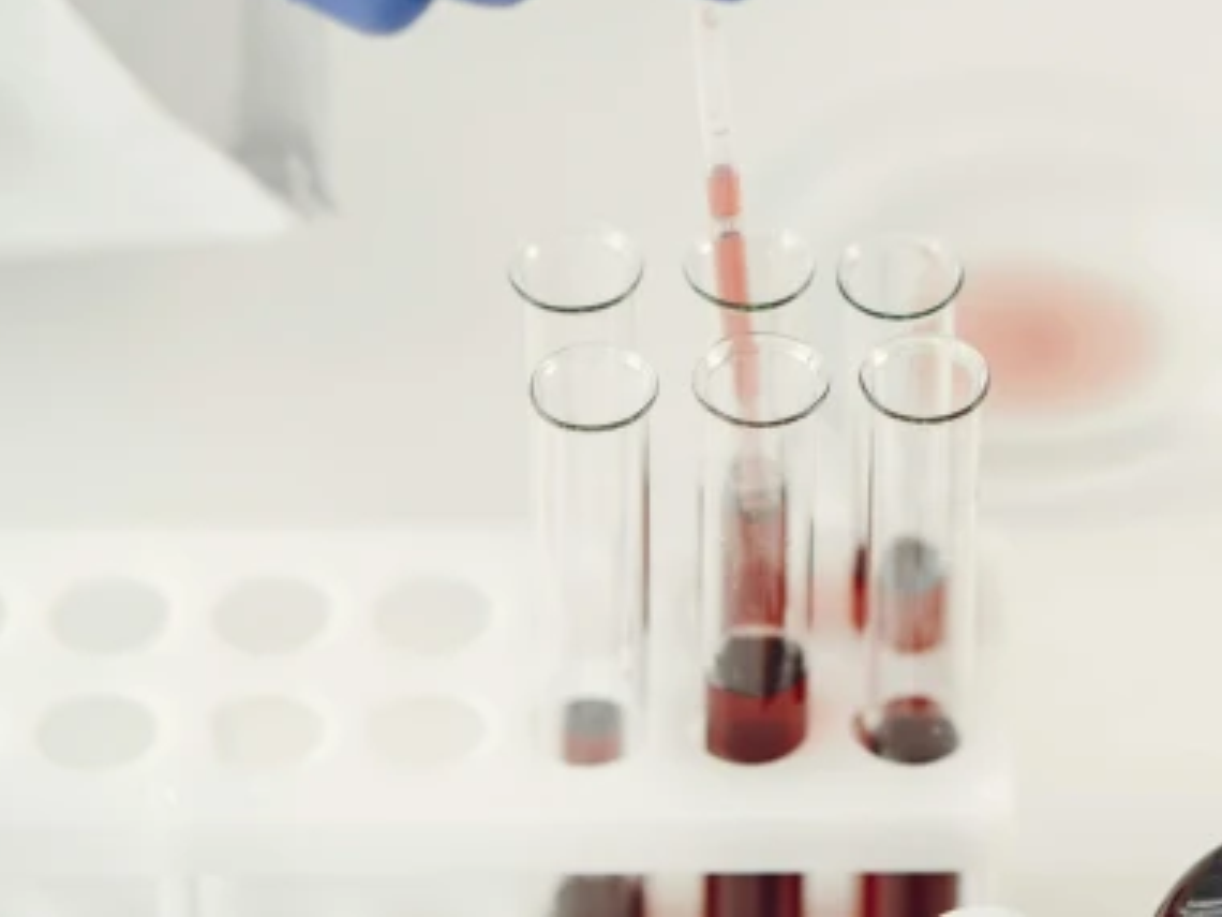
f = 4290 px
Question: Estimate how far the plastic pipette at x=712, y=27 lies from the test tube with red liquid at x=876, y=320 in the physical scene. In mm, please.
Answer: 54

Question: In this image, is the test tube with red liquid at x=876, y=320 narrower than 30 millimeters? Return a boolean.
Answer: True

